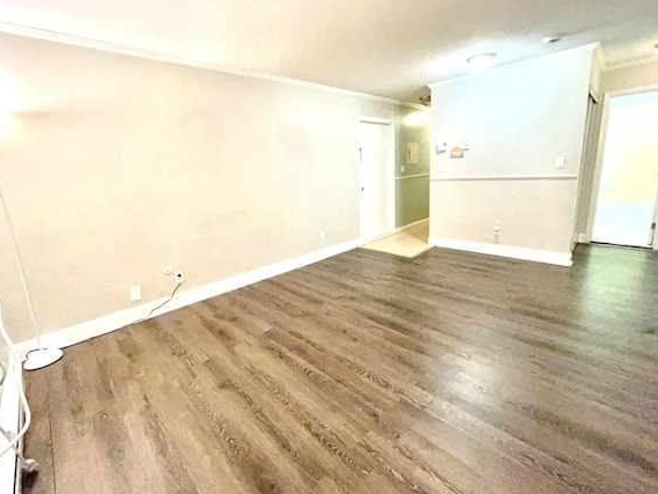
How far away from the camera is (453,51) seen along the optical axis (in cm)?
308

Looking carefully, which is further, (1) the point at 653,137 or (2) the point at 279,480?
(1) the point at 653,137

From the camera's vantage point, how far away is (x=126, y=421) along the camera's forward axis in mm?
1700

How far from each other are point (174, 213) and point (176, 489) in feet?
7.68

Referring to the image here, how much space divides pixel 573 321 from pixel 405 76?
3.26 metres

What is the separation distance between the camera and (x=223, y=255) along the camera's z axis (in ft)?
11.3

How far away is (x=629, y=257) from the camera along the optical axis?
3.96 meters

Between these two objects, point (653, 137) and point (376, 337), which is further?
point (653, 137)

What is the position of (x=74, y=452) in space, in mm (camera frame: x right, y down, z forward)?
(-1283, 1029, 1518)

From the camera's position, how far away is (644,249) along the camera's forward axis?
13.8 feet

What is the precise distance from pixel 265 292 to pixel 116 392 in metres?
1.69

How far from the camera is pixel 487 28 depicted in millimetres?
2590

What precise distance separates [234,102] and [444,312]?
121 inches

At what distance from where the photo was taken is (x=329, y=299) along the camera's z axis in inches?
125

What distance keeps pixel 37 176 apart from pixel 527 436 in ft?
11.8

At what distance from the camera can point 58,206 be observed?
7.67 ft

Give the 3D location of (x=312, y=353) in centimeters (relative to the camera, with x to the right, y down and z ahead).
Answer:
(-13, 78, 227)

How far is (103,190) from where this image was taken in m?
2.54

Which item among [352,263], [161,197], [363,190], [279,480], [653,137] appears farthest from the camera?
[653,137]

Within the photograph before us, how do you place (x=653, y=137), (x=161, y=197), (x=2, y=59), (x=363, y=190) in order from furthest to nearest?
(x=653, y=137) > (x=363, y=190) > (x=161, y=197) > (x=2, y=59)

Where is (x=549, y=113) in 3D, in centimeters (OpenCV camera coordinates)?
(253, -154, 353)

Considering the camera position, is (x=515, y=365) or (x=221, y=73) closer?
(x=515, y=365)

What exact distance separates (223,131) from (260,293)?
6.00 feet
